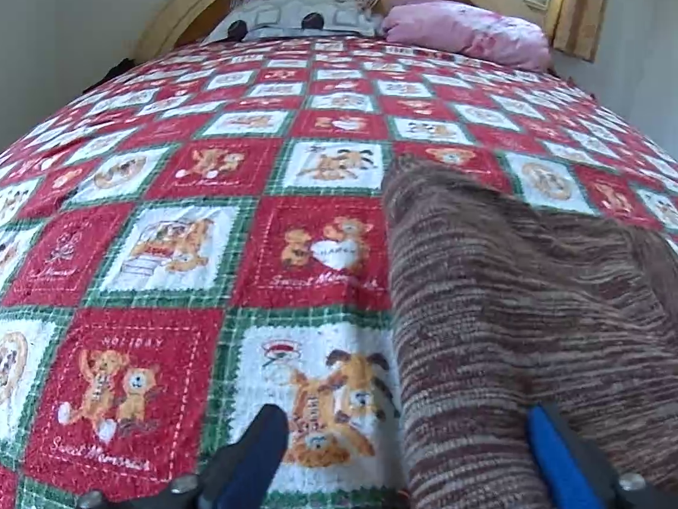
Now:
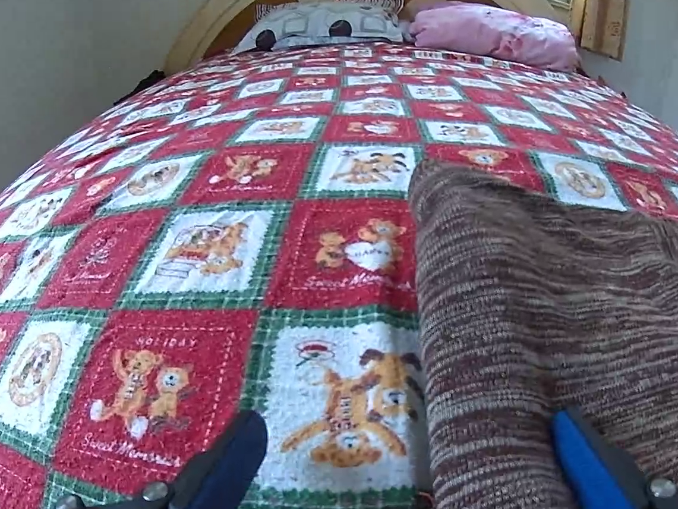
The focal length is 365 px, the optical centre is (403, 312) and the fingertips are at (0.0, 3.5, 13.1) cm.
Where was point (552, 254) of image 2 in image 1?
[527, 255]
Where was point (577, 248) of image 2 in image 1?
[549, 255]
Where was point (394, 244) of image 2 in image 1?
[361, 242]
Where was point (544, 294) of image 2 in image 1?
[520, 294]
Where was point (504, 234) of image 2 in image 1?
[480, 236]
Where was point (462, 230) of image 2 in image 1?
[439, 229]
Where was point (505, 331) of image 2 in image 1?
[482, 331]
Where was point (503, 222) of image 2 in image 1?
[479, 224]
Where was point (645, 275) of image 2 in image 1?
[616, 284]
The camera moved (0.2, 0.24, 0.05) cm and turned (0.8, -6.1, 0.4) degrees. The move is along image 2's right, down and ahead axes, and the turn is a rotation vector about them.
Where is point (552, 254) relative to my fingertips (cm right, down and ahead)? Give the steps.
Same point in image 1: (527, 255)
Lens distortion: too large to triangulate
Depth by eye ≈ 15.6 cm
Right of the camera ≈ 6.8 cm
Down from the camera ≈ -2.7 cm
From the fingertips = (right, down, depth) - fingertips = (6.8, -2.7, 15.6) - (0.0, 3.5, 13.1) = (6.8, -6.2, 2.5) cm
Between the fingers? no
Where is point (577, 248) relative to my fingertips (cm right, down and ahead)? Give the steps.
Same point in image 1: (549, 255)
Lens distortion: too large to triangulate
Depth by eye ≈ 16.7 cm
Right of the camera ≈ 8.8 cm
Down from the camera ≈ -3.2 cm
From the fingertips = (right, down, depth) - fingertips = (8.8, -3.2, 16.7) - (0.0, 3.5, 13.1) = (8.8, -6.7, 3.6) cm
Between the fingers? no
